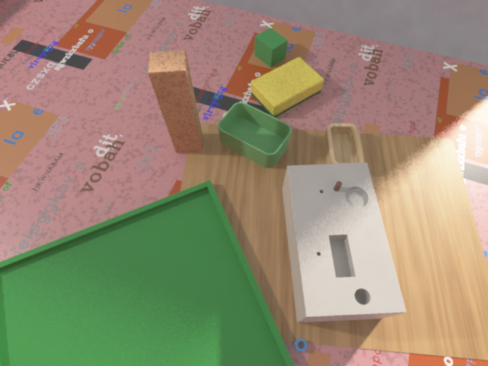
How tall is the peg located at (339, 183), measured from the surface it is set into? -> 1.5 cm
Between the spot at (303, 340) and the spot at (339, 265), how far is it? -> 9.8 cm
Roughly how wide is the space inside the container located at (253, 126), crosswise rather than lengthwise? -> 6.0 cm
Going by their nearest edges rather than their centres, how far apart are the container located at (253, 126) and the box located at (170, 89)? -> 2.8 cm
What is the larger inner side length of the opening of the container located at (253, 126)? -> 9.8 cm
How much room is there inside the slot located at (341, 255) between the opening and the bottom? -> 1.7 cm
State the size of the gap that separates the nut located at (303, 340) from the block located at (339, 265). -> 1.8 cm
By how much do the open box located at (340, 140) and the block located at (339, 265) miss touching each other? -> 1.9 cm
